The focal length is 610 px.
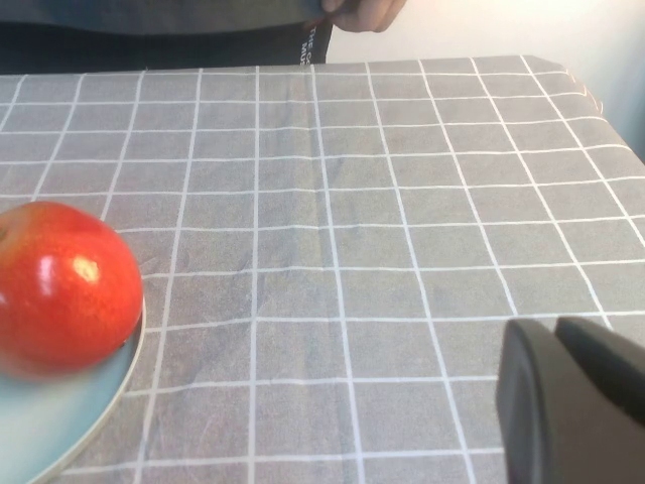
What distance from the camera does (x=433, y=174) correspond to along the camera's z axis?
0.44 meters

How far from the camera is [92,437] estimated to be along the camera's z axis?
11.09 inches

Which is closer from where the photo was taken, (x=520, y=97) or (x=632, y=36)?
(x=520, y=97)

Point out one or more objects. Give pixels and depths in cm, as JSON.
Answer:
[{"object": "red apple", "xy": [62, 288], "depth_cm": 26.0}, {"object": "pale blue-green plate", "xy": [60, 422], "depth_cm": 28.4}]

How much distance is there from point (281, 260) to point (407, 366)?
10.4 centimetres

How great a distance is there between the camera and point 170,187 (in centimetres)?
42.2

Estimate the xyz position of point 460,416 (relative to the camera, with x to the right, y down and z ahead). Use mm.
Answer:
(67, 78, 295)

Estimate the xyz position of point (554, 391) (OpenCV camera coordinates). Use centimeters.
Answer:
(3.3, 1.9, 8.6)

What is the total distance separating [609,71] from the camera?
3.034 feet

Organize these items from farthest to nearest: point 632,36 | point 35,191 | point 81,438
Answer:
point 632,36
point 35,191
point 81,438

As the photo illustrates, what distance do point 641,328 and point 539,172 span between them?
5.75 inches

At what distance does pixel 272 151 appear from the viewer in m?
0.46

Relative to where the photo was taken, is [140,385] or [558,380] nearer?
[558,380]

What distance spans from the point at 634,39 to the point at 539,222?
64.9 cm

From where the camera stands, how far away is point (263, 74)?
0.54 meters

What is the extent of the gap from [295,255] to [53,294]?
152 millimetres

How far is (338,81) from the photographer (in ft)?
1.76

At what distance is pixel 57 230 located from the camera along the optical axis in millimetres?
269
